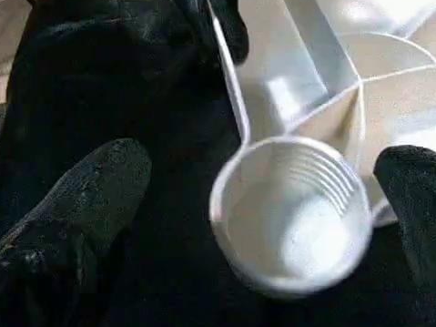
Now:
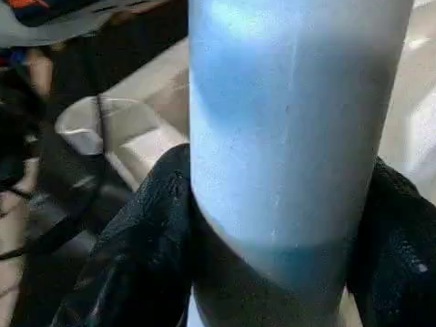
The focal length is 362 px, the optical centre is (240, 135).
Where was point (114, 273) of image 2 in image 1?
on the gripper
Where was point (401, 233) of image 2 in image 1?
on the gripper
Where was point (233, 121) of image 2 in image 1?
out of view
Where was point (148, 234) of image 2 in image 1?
on the gripper
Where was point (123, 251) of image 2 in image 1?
on the gripper
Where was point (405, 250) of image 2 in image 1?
on the gripper
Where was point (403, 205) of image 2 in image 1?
on the gripper
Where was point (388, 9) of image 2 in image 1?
out of view
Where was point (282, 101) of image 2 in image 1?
out of view
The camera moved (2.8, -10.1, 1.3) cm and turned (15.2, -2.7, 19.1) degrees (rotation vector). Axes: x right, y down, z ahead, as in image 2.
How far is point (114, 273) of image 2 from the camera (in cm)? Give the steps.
Match in image 1: it moves with the camera, so can't triangulate
Depth by eye ≈ 5.9 cm
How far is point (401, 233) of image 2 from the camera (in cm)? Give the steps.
Match in image 1: it moves with the camera, so can't triangulate
Depth by eye ≈ 7.0 cm
